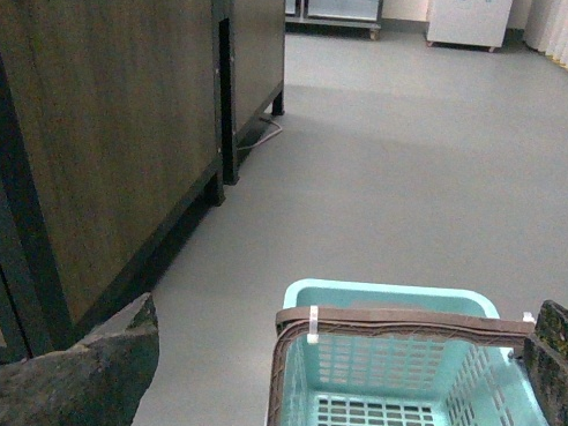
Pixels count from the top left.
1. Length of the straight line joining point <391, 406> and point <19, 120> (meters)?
It's about 0.625 metres.
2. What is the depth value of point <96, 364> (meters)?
Around 0.078 metres.
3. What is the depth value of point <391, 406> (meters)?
Maybe 0.684 metres.
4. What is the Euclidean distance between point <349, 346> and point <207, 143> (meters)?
0.619 metres or so.
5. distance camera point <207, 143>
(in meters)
About 1.091 metres.
